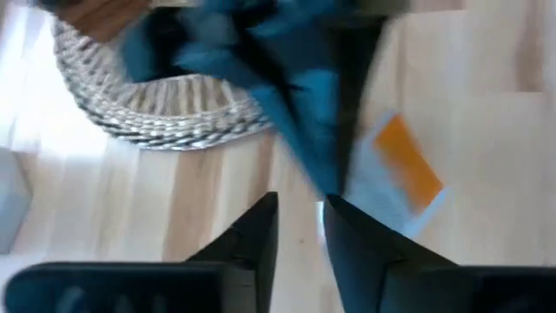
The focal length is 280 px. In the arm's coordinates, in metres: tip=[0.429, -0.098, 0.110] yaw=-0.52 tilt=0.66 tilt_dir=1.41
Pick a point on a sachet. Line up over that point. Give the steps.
Sachet: at (401, 174)
Where the gripper would land: (330, 219)
Gap right in the image ≈ 0.049 m
Gap up in the image ≈ 0.028 m
Image right, in the arm's axes = (cos(yaw), sin(yaw)) = (cos(-0.52), sin(-0.52)) = (0.868, -0.497)
Image up, in the arm's axes = (-sin(yaw), cos(yaw)) = (0.497, 0.868)
Move = gap right · image right + gap up · image up = 0.049 · (0.868, -0.497) + 0.028 · (0.497, 0.868) = (0.056, 0.000) m
Goal = tip + move = (0.429, -0.098) + (0.056, 0.000) = (0.485, -0.098) m
Distance to move = √(0.056² + 0.000²) = 0.056 m
Lined up before the move (within 0.02 m)? 0.056 ≥ 0.02, so no
